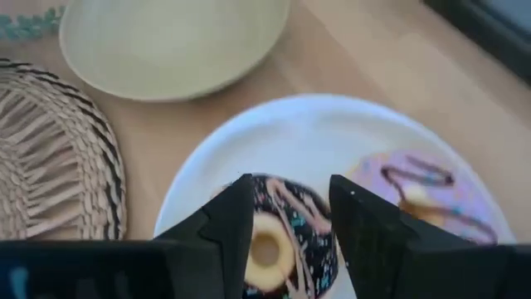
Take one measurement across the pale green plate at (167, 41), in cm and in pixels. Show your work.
True size ≈ 16.7 cm
Edge pixels: (61, 50), (270, 50)
Apparent size = 270 − 61 = 209 px
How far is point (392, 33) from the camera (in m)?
0.24
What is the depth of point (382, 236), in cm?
6.7
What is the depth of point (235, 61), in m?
0.23
